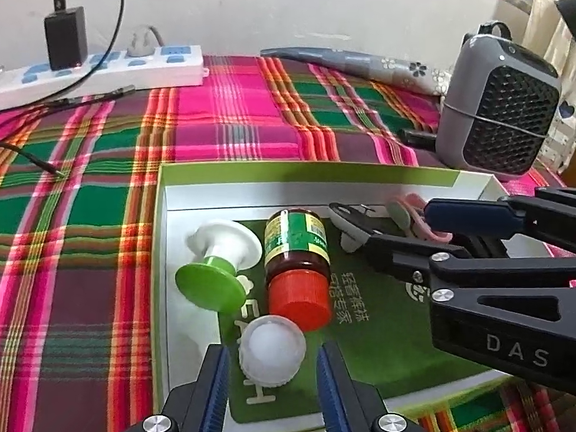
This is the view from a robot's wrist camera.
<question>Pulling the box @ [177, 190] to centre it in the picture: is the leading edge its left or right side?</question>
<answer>right</answer>
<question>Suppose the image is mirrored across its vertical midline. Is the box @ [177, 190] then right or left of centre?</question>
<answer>right</answer>
